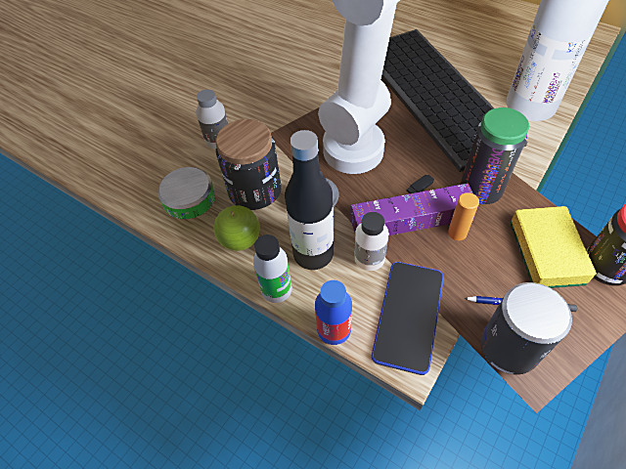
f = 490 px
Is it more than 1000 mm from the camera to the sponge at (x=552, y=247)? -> nope
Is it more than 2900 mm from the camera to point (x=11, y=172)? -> nope
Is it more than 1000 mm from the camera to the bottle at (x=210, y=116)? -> nope
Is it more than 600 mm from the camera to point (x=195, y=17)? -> yep
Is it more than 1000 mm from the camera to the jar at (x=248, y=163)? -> nope
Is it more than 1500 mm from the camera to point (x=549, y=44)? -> nope
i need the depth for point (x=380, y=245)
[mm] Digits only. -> 656
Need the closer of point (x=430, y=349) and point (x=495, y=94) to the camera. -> point (x=430, y=349)
